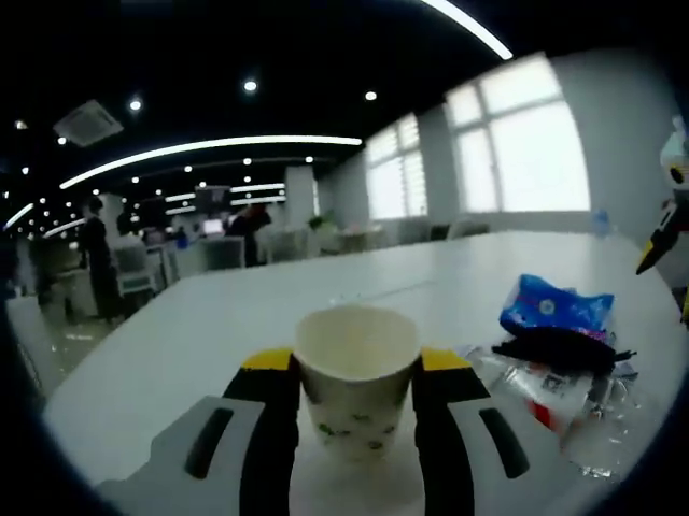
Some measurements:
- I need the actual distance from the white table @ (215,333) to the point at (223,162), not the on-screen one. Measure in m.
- 5.211m
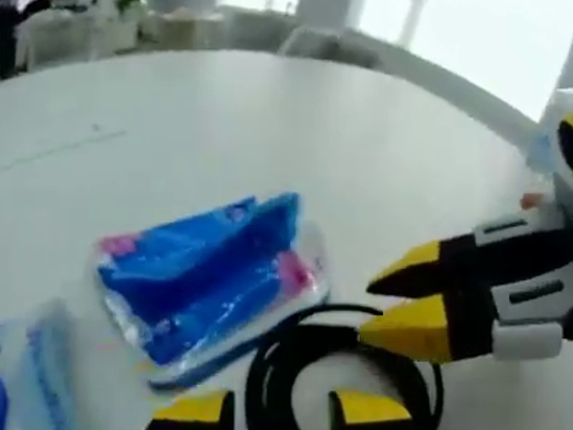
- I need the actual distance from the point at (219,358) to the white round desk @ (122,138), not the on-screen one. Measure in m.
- 0.288m
